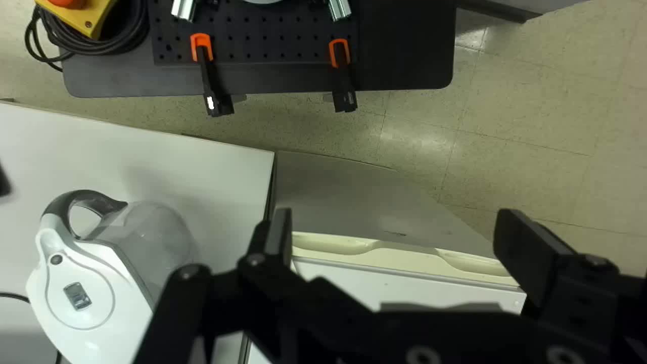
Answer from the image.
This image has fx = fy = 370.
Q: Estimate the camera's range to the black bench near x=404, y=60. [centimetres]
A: 64.7 centimetres
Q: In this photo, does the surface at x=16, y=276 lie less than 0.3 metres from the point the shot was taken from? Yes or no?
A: no
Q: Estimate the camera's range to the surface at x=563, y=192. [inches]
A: 63.5 inches
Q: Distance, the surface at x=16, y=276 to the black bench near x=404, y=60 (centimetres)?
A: 88.8 centimetres
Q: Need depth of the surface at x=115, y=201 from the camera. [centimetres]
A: 64.5 centimetres
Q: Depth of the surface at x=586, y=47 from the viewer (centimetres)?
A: 147.7 centimetres
